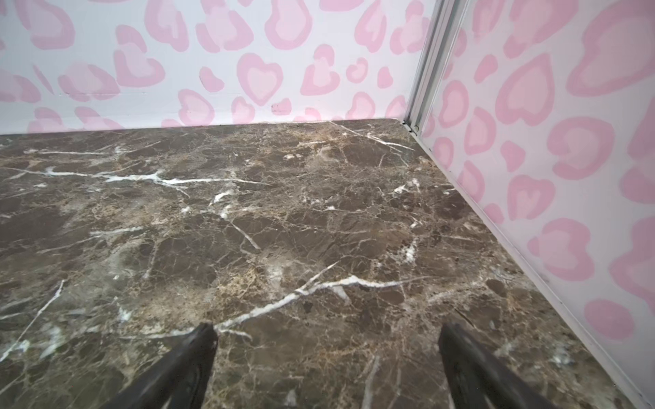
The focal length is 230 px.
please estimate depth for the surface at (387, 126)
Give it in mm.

Roughly 409 mm from the viewpoint.

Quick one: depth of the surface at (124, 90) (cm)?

36.0 cm or so.

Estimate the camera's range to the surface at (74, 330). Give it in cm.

16.8 cm or so.

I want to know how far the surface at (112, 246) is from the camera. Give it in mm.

That's 217 mm.

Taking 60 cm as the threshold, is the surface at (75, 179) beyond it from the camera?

No.

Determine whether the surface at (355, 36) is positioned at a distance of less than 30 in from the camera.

Yes.

